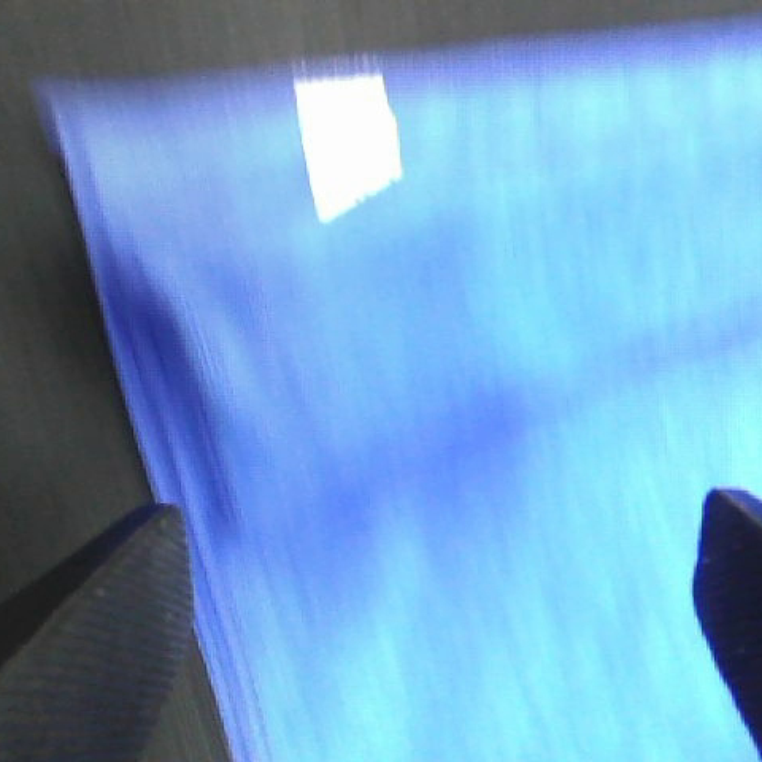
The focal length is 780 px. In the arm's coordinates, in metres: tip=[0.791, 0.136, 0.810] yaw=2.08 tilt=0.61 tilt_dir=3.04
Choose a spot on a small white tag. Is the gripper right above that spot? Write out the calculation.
Small white tag: pixel (348, 148)
Spot straight below the gripper: (309, 510)
Gap right in the image ~ 0.007 m
Gap up in the image ~ 0.094 m
Image right, in the arm's axes = (cos(yaw), sin(yaw)) = (cos(2.08), sin(2.08)) = (-0.487, 0.873)
Image up, in the arm's axes = (-sin(yaw), cos(yaw)) = (-0.873, -0.487)
Move = gap right * image right + gap up * image up = 0.007 * (-0.487, 0.873) + 0.094 * (-0.873, -0.487) = (-0.085, -0.040) m
New position = tip + move = (0.791, 0.136) + (-0.085, -0.040) = (0.706, 0.096) m
Distance to move = sqrt((-0.085)**2 + (-0.040)**2) = 0.094 m
Lined up (within 0.02 m)? 0.094 >= 0.02, so no
